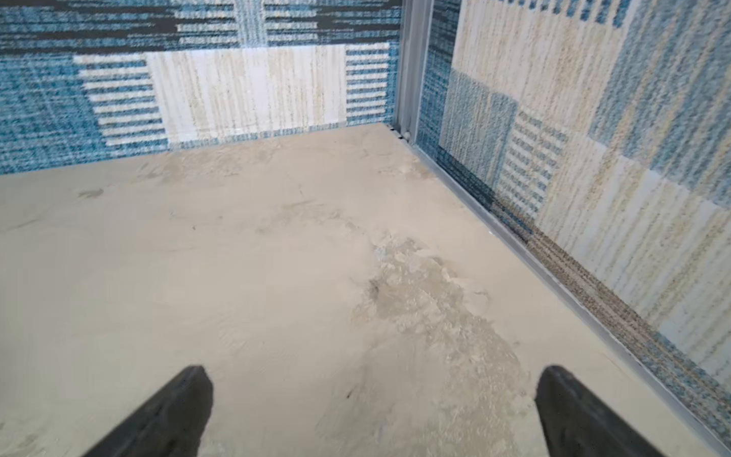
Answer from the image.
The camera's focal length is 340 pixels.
**Question:** Range to the spot at pixel x=530, y=334 in millimeters? Just the number.
**Answer:** 264

**Question:** Need depth of the spot at pixel x=549, y=281 from the camera. [millimeters] Just the number.
**Answer:** 309

**Question:** Distance of the spot at pixel x=295, y=264 from the lens in millimeters? Just the number.
**Answer:** 304

**Question:** Find the depth of the spot at pixel x=102, y=391. [millimeters] Just the number.
**Answer:** 221

**Question:** What's the depth to the spot at pixel x=604, y=342 in millimeters? Just the number.
**Answer:** 263

**Question:** From where the camera sits, does the spot at pixel x=563, y=432 lie nearer than the spot at pixel x=465, y=153?
**Answer:** yep

**Question:** I'm wondering how far the spot at pixel x=102, y=391 is from the spot at pixel x=295, y=264. [millimeters] Just the number.
**Answer:** 144

